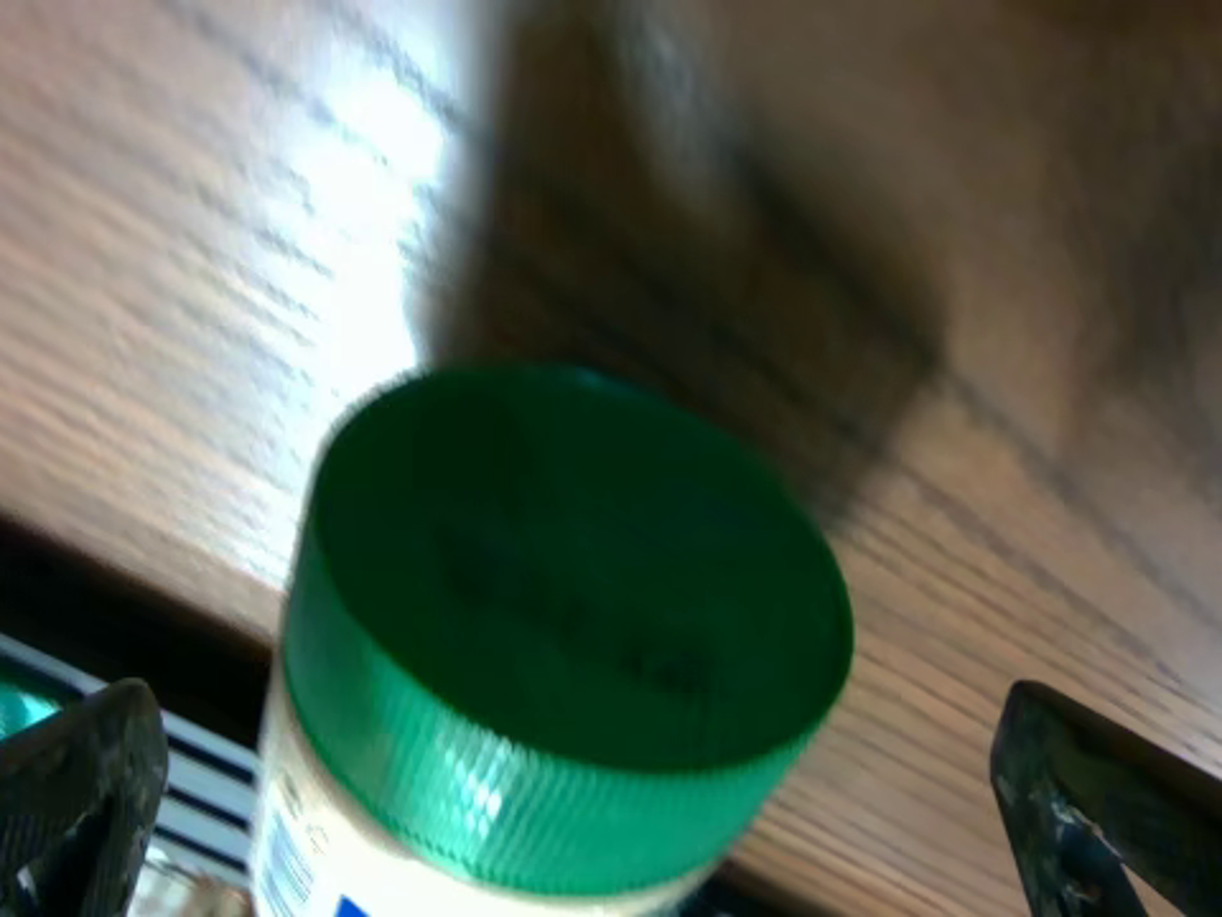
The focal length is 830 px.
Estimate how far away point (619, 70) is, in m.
0.100
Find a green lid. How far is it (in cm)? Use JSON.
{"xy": [566, 640], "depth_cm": 8.3}
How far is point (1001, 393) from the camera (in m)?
0.115
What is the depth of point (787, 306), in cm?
11.4
